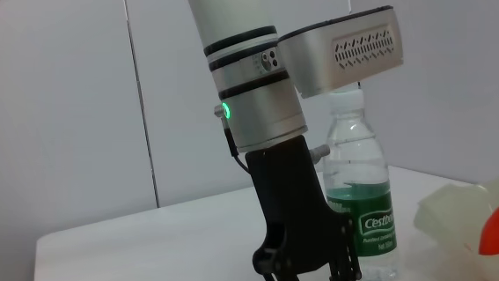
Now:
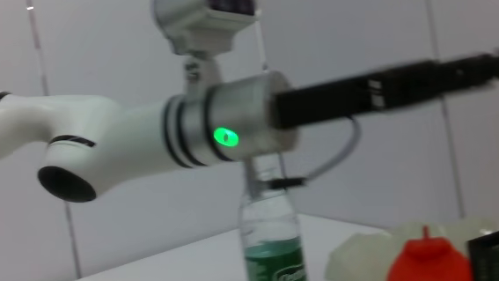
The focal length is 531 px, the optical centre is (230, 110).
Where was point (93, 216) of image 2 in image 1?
[173, 149]
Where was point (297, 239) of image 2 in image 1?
[386, 184]
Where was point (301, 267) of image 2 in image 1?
[388, 213]
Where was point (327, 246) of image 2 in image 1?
[411, 195]
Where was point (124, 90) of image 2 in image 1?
hidden
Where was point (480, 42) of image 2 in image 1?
out of view
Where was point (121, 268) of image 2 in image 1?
[199, 201]
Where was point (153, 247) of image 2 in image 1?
[229, 183]
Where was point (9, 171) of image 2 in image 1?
[95, 101]
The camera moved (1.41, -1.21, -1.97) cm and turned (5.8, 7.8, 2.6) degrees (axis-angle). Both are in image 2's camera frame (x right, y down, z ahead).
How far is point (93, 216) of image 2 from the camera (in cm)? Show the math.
Same point in image 1: (173, 149)
Lens distortion: small
With the camera's turn undone = (173, 149) rotated by (-5.8, -7.8, -2.6) degrees = (100, 210)
Shift in x = 100 - 93 = 7 px, too small to triangulate
Depth by eye ≈ 88.1 cm
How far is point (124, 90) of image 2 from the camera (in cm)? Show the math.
Same point in image 1: hidden, so can't triangulate
Depth by eye ≈ 91.2 cm
